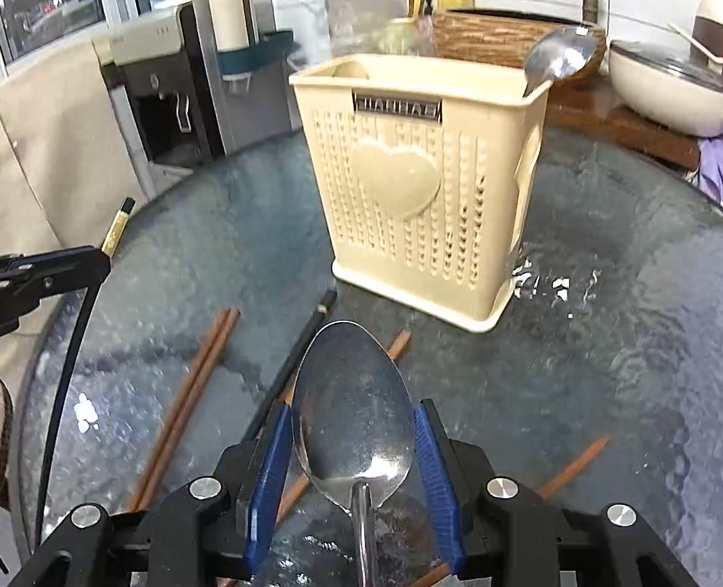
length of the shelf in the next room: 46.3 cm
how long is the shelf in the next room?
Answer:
The shelf in the next room is 46.3 cm long.
Give me the depth of the surface at <392, 49>.
Answer:
79.9 centimeters
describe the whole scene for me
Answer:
A gripper with blue pads is holding a shiny spoon above a dark, textured round table. Several chopsticks lie on the table near a cream holder with a heart on its front and another spoon sticking out of it. Behind it there's a woven basket, a pale lidded pot and what looks like a water dispenser.
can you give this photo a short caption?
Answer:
A robot gripper holds a metal spoon over a round table with chopsticks and a cream utensil holder on it.
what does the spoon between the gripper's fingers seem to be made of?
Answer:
It looks like shiny metal, probably stainless steel.
